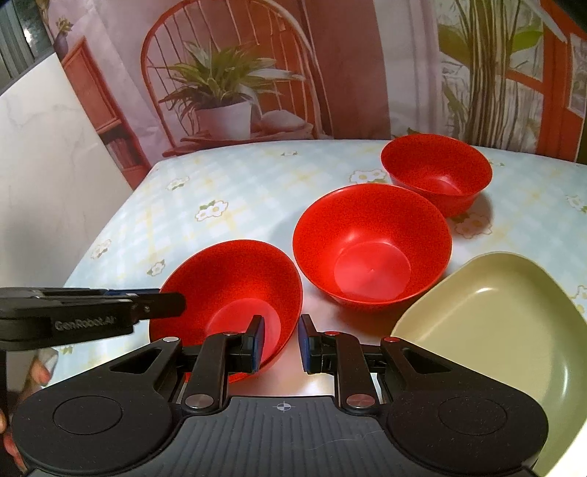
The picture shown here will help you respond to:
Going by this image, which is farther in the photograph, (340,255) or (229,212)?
(229,212)

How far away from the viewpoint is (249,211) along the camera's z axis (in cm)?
32.5

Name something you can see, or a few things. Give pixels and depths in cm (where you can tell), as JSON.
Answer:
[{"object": "olive green plate", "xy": [495, 323], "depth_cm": 15.4}, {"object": "white wall", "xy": [48, 165]}]

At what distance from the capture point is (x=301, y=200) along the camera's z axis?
0.32 meters

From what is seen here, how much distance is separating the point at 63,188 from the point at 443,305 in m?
1.17

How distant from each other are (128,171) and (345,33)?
78.3cm

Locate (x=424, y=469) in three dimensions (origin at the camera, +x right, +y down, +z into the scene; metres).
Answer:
(0.026, 0.039, 0.034)

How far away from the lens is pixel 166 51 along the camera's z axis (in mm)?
418

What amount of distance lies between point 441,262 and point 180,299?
18.5 cm

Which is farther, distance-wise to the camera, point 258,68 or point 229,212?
point 258,68

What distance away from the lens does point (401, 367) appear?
68 mm

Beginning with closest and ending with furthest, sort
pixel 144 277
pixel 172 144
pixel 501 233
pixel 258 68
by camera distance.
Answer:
pixel 501 233, pixel 144 277, pixel 258 68, pixel 172 144

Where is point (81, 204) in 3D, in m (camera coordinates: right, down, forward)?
(-0.799, -0.207, 0.856)

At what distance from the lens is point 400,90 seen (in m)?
0.36

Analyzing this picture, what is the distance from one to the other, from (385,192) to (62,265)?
3.920 feet

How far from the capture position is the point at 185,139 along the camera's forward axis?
24.27 inches

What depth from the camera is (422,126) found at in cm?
39.6

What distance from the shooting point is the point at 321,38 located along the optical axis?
1.100ft
